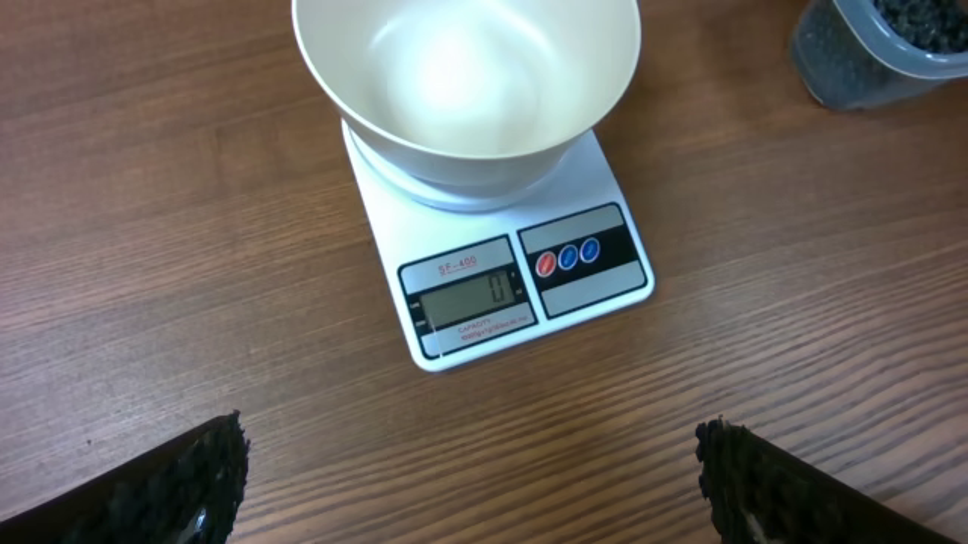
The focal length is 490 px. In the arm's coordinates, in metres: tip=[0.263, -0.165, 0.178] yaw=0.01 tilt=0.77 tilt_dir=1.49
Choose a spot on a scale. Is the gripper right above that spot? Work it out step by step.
Scale: at (519, 262)
Going straight down, the gripper lands at: (453, 437)
Offset right in the picture: about 0.035 m
Offset up in the picture: about 0.098 m
Picture right, in the arm's axes = (cos(yaw), sin(yaw)) = (cos(0.01), sin(0.01)) = (1.000, 0.010)
Picture up, in the arm's axes = (-sin(yaw), cos(yaw)) = (-0.010, 1.000)
Move = offset right * picture right + offset up * picture up = 0.035 * (1.000, 0.010) + 0.098 * (-0.010, 1.000) = (0.034, 0.098) m
Target = tip + move = (0.263, -0.165) + (0.034, 0.098) = (0.297, -0.067) m
Length of the move = sqrt(0.034^2 + 0.098^2) = 0.104 m
Lined up (within 0.02 m)? 0.104 >= 0.02, so no
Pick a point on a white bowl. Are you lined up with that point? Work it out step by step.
White bowl: at (469, 83)
Going straight down, the gripper lands at: (453, 437)
Offset right in the picture: about 0.003 m
Offset up in the picture: about 0.201 m
Picture right, in the arm's axes = (cos(yaw), sin(yaw)) = (cos(0.01), sin(0.01)) = (1.000, 0.010)
Picture up, in the arm's axes = (-sin(yaw), cos(yaw)) = (-0.010, 1.000)
Move = offset right * picture right + offset up * picture up = 0.003 * (1.000, 0.010) + 0.201 * (-0.010, 1.000) = (0.001, 0.201) m
Target = tip + move = (0.263, -0.165) + (0.001, 0.201) = (0.264, 0.036) m
Length of the move = sqrt(0.001^2 + 0.201^2) = 0.201 m
Lined up (within 0.02 m)? 0.201 >= 0.02, so no
